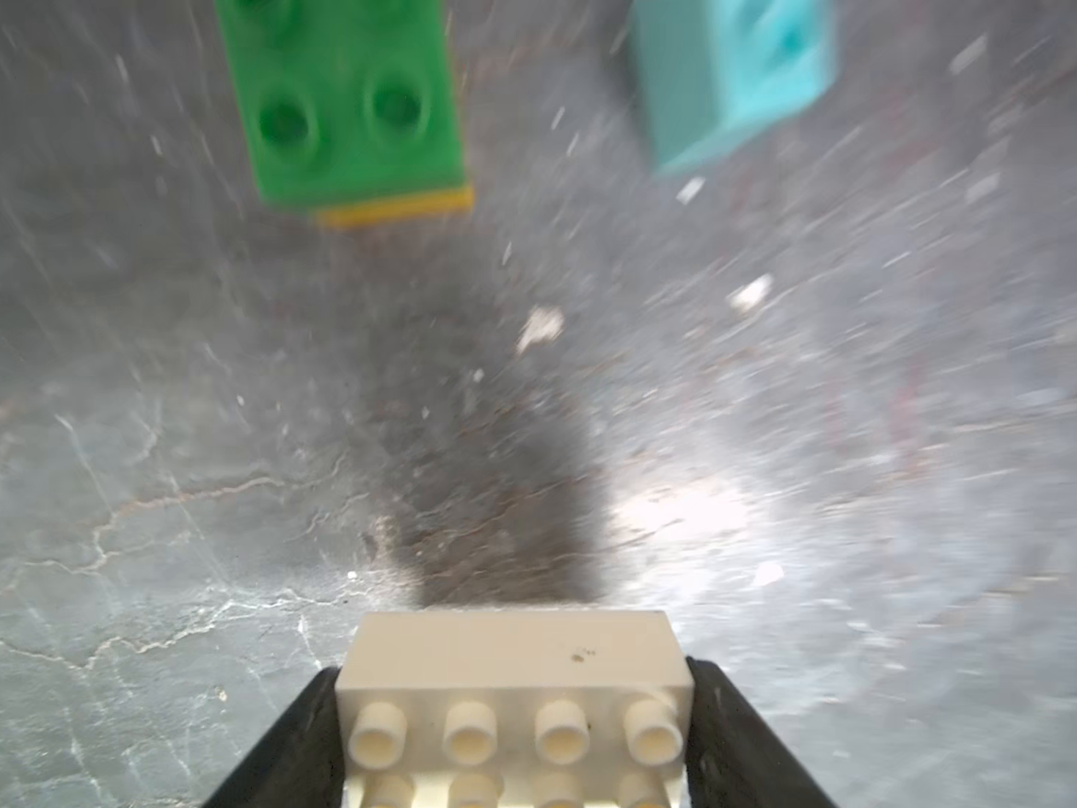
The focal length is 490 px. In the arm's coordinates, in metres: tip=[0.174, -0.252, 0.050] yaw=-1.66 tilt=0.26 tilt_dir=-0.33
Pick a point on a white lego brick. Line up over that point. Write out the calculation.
White lego brick: pixel (512, 664)
Where the gripper would land: (517, 700)
Gap right in the image ≈ -0.001 m
Gap up in the image ≈ 0.012 m
Image right, in the arm's axes = (cos(yaw), sin(yaw)) = (cos(-1.66), sin(-1.66)) = (-0.089, -0.996)
Image up, in the arm's axes = (-sin(yaw), cos(yaw)) = (0.996, -0.089)
Move = gap right * image right + gap up * image up = -0.001 * (-0.089, -0.996) + 0.012 * (0.996, -0.089) = (0.012, 0.000) m
New position = tip + move = (0.174, -0.252) + (0.012, 0.000) = (0.186, -0.252) m
Distance to move = sqrt(0.012^2 + 0.000^2) = 0.012 m
Lined up before the move (within 0.02 m)? 0.012 < 0.02, so yes
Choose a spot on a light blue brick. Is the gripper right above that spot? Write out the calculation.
Light blue brick: pixel (730, 77)
Where the gripper would land: (517, 700)
Gap right in the image ≈ 0.032 m
Gap up in the image ≈ 0.101 m
Image right, in the arm's axes = (cos(yaw), sin(yaw)) = (cos(-1.66), sin(-1.66)) = (-0.089, -0.996)
Image up, in the arm's axes = (-sin(yaw), cos(yaw)) = (0.996, -0.089)
Move = gap right * image right + gap up * image up = 0.032 * (-0.089, -0.996) + 0.101 * (0.996, -0.089) = (0.098, -0.041) m
New position = tip + move = (0.174, -0.252) + (0.098, -0.041) = (0.272, -0.293) m
Distance to move = sqrt(0.098^2 + (-0.041)^2) = 0.106 m
Lined up (within 0.02 m)? 0.106 >= 0.02, so no
